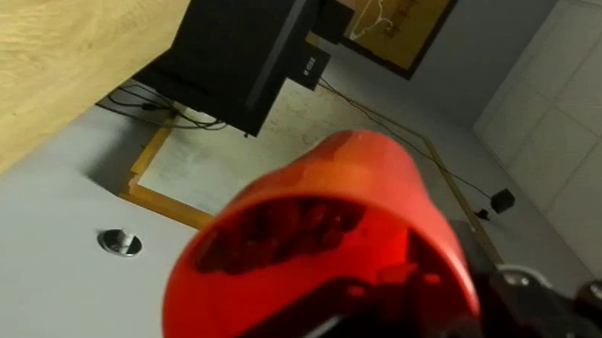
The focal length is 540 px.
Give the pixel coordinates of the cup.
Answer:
(364, 167)

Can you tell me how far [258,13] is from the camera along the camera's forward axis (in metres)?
1.113

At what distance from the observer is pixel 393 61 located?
10.658 feet

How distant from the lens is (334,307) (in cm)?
11.2

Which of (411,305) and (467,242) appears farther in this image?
(467,242)

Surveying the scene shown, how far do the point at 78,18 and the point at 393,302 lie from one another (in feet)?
1.251

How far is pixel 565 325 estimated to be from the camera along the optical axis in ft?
0.321

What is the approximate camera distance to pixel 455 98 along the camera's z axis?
10.367 ft

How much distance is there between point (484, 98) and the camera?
10.240 ft

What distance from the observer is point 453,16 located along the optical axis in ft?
9.798

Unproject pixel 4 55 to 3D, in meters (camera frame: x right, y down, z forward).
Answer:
(-0.169, -0.064, 0.327)

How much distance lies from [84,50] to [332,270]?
386 mm

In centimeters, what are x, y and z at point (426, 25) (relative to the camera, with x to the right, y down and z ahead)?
(71.0, -80.8, 310.2)

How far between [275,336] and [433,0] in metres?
3.165

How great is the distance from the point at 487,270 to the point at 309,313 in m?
0.049

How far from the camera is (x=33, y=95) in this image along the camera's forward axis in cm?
41.4
